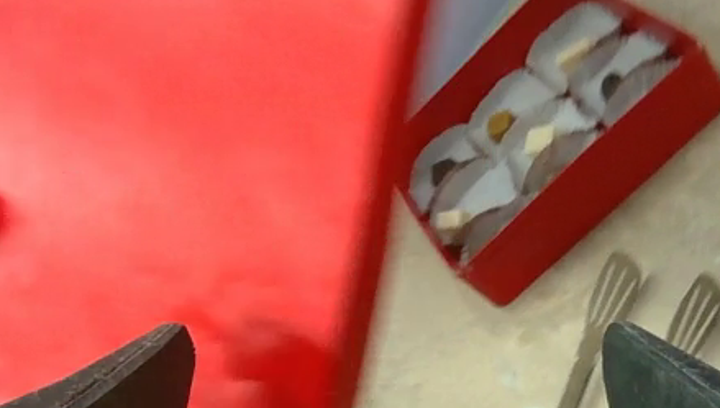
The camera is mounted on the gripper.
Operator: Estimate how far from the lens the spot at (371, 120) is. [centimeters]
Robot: 14.7 cm
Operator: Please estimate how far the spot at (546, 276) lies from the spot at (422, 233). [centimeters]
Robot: 15.6 cm
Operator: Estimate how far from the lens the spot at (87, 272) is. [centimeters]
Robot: 18.3 cm
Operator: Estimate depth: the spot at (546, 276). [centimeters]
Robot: 55.9 cm
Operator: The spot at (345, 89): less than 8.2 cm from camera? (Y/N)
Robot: N
